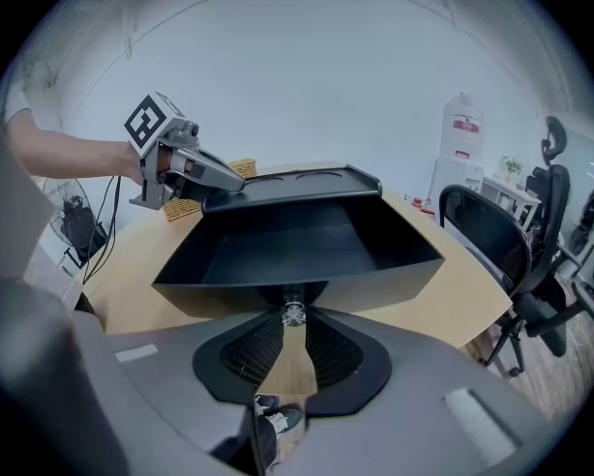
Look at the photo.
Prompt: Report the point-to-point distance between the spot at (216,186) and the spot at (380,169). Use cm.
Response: 109

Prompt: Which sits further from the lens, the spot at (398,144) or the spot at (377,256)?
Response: spot at (398,144)

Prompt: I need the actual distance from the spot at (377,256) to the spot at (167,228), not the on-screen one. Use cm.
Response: 47

